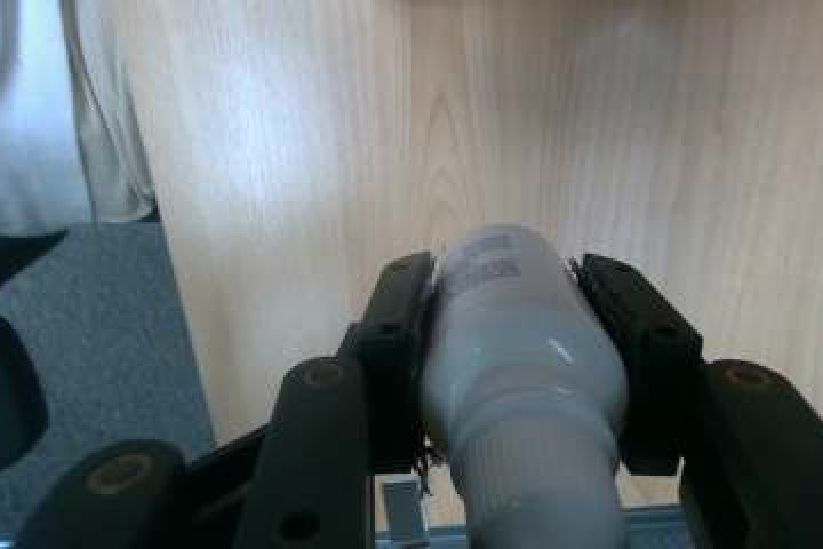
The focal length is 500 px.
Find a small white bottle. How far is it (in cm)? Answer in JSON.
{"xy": [522, 383], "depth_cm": 6.5}
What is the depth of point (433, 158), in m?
0.222
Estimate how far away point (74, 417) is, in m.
0.893
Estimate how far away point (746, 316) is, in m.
0.269
